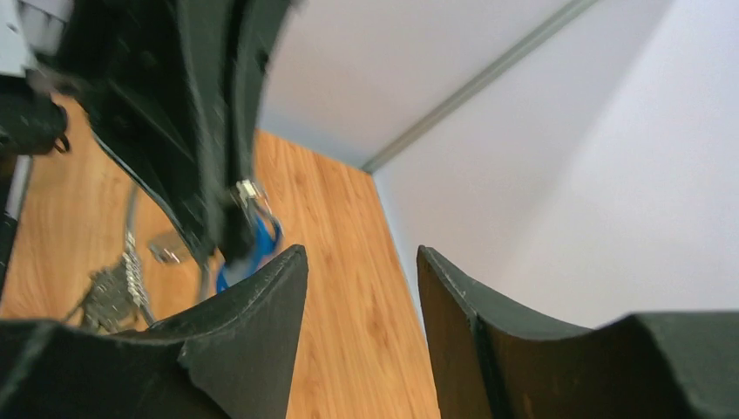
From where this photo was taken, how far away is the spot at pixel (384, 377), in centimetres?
Approximately 68.2 cm
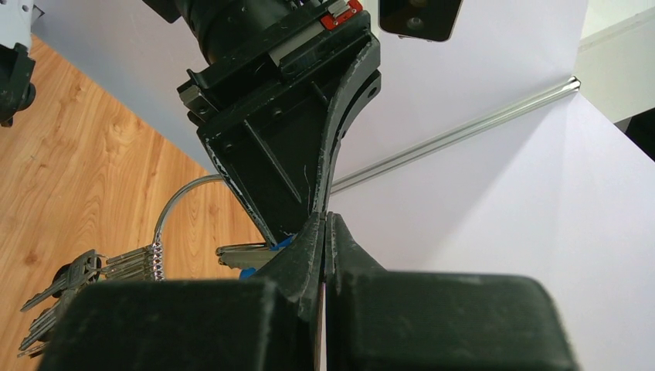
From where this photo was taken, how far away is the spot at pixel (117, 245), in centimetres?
Approximately 49.6 cm
